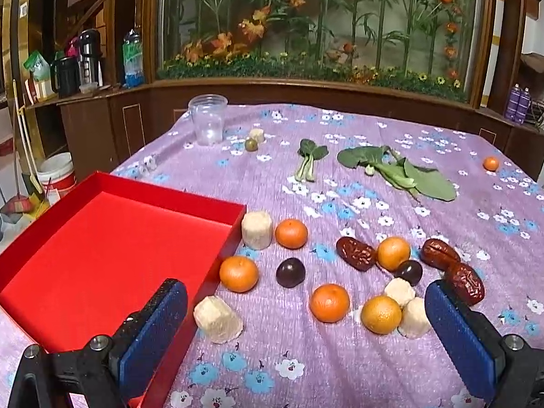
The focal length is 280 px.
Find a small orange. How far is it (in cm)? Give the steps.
Location: (290, 233)
Endpoints: (275, 233), (307, 233)
Apparent size = 307 - 275 = 32 px
Actual size ~ 3.4 cm
Depth = focal length * actual size / apparent size = 280 * 3.4 / 32 = 29.8 cm
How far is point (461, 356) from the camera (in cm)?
7.0
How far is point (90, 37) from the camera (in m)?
1.156
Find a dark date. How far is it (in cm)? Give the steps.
Location: (357, 254)
Endpoints: (336, 242), (374, 263)
Apparent size = sqrt((374 - 336)**2 + (263 - 242)**2) = 43 px
Actual size ~ 4.4 cm
Depth = focal length * actual size / apparent size = 280 * 4.4 / 43 = 28.7 cm
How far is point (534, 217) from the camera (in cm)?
39.1
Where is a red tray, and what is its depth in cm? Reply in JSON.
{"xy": [94, 258], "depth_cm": 23.6}
